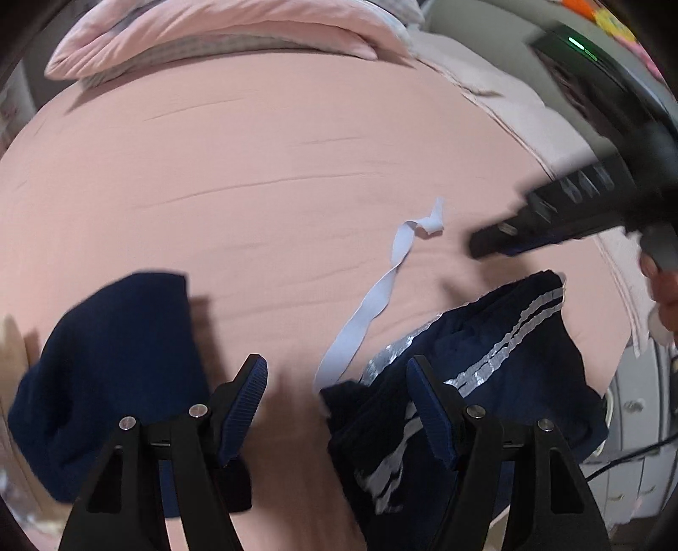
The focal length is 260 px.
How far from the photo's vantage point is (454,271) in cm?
22.4

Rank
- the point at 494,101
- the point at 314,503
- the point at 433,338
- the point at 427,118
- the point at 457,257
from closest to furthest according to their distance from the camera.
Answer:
the point at 314,503 < the point at 433,338 < the point at 457,257 < the point at 427,118 < the point at 494,101

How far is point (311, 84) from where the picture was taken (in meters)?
0.340

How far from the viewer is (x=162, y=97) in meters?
0.290

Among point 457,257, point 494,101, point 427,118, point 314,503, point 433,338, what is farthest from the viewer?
point 494,101

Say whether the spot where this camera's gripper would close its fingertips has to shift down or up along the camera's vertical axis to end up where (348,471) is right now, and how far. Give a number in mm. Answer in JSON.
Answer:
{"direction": "down", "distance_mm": 80}

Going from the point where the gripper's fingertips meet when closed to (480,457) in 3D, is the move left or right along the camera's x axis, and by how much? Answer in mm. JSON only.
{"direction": "right", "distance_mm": 39}

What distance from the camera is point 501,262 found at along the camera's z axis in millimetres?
243

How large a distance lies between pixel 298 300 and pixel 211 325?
0.066m

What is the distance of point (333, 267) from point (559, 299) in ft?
0.831

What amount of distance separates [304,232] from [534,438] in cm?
20.5

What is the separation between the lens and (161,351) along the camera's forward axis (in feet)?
0.408

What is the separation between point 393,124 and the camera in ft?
1.031

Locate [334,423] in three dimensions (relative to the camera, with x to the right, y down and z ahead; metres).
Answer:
(-0.001, 0.088, 0.155)

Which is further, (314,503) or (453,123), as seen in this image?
(453,123)

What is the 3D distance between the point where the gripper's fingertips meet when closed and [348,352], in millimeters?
50

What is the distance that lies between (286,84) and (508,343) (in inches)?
18.37

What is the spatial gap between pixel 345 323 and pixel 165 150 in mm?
286

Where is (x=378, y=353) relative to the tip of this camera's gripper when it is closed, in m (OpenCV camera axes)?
(0.031, 0.012, 0.052)

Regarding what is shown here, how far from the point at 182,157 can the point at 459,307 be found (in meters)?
0.322

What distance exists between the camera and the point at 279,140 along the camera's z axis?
0.854ft

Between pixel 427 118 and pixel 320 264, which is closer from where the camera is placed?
pixel 320 264

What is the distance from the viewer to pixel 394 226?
0.232m

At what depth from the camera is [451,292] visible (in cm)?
21.5

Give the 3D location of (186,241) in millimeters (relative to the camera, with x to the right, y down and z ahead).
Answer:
(-124, -38, 193)

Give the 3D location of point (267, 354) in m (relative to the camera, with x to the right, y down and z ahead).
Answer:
(-0.046, 0.045, 0.170)

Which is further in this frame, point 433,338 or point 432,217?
point 432,217
